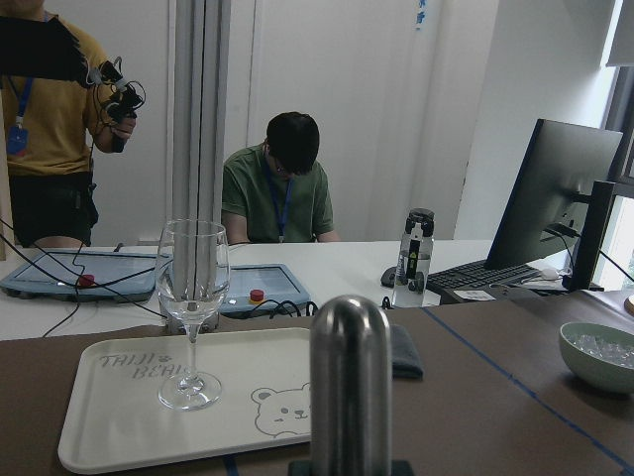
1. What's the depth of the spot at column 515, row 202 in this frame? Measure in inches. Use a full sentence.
In camera coordinates, the spot at column 515, row 202 has a depth of 35.8 in.
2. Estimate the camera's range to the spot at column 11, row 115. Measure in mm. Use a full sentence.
In camera coordinates, the spot at column 11, row 115 has a depth of 1423 mm.
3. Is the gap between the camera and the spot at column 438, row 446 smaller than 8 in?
no
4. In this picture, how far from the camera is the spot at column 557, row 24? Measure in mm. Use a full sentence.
The spot at column 557, row 24 lies at roughly 2241 mm from the camera.
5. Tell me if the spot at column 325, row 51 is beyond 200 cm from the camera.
yes
